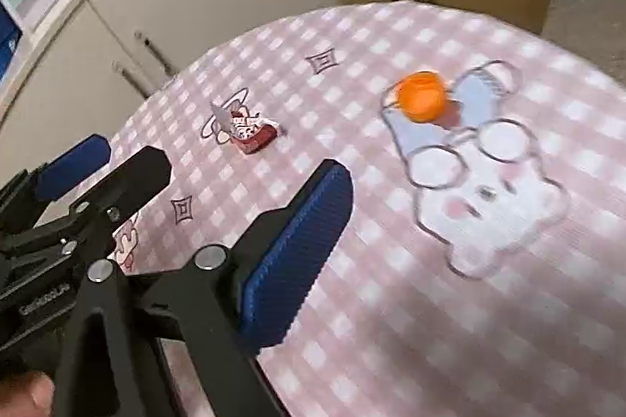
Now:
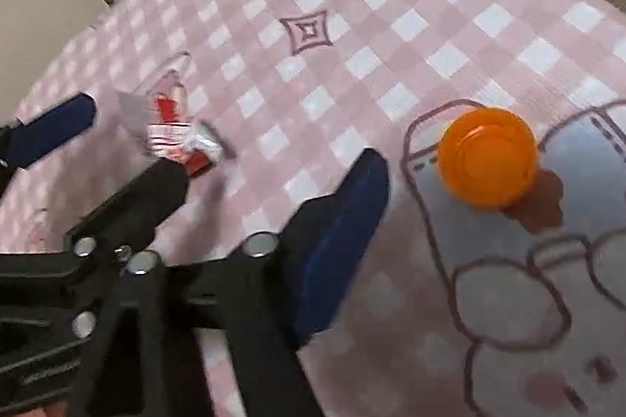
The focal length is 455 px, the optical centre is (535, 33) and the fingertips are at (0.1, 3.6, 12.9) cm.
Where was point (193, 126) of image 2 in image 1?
[259, 119]
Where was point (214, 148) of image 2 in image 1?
[276, 125]
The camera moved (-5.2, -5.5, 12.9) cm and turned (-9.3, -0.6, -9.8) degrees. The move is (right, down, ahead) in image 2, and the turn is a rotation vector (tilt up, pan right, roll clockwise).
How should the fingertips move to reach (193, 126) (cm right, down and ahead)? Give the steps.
Same point in image 1: (259, 119)
Lens distortion: too large to triangulate
Estimated depth ≈ 14.2 cm
Right of the camera ≈ -13.8 cm
Down from the camera ≈ 3.8 cm
From the fingertips = (right, down, depth) − fingertips = (-13.8, 3.8, 14.2) − (0.1, 3.6, 12.9) = (-13.9, 0.2, 1.3) cm
Would closing now pinch that exact spot? no
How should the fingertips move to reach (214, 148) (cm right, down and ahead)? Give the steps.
Same point in image 1: (276, 125)
Lens distortion: too large to triangulate
Estimated depth ≈ 13.9 cm
Right of the camera ≈ -12.4 cm
Down from the camera ≈ 4.5 cm
From the fingertips = (right, down, depth) − fingertips = (-12.4, 4.5, 13.9) − (0.1, 3.6, 12.9) = (-12.5, 0.9, 1.0) cm
Would closing now pinch that exact spot? no
